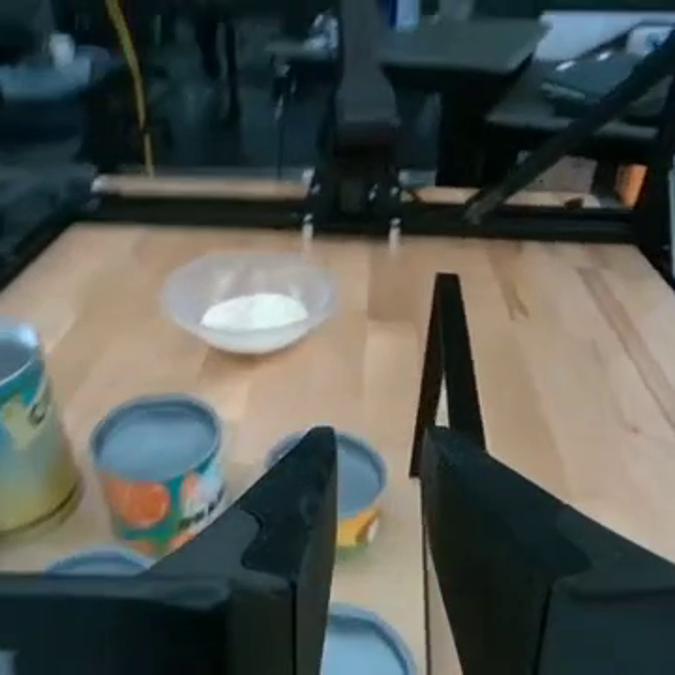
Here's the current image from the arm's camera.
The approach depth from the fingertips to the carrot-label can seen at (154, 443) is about 18.3 cm.
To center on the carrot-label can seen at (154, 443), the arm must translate left.
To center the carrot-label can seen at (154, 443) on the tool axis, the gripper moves 9.7 cm left and 10.1 cm down.
